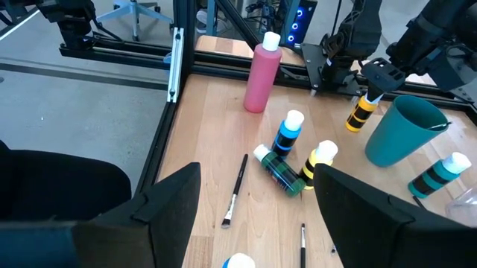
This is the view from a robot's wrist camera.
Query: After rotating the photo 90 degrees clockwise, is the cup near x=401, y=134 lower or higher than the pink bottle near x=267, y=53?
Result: lower
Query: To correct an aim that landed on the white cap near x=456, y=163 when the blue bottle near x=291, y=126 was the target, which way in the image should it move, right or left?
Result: left
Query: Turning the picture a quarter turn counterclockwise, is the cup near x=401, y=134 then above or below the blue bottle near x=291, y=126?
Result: above
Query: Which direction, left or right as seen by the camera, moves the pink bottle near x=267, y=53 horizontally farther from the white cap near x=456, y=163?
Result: left
